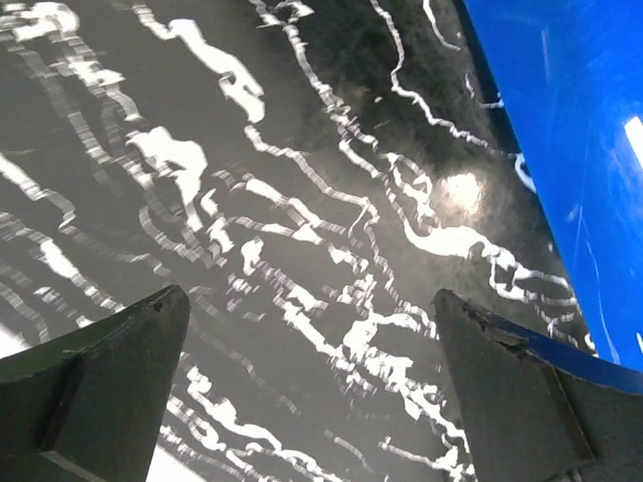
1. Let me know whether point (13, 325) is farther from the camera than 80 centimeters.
No
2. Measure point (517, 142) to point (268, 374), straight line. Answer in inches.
My estimate is 8.1 inches.
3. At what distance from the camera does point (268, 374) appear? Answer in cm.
I'd estimate 28.6 centimeters.
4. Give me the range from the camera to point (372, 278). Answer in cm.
About 22.5 centimeters from the camera.
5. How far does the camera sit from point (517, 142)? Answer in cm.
Somewhere near 17.3 centimeters.
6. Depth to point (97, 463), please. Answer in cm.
The camera is 8.8 centimeters from point (97, 463).
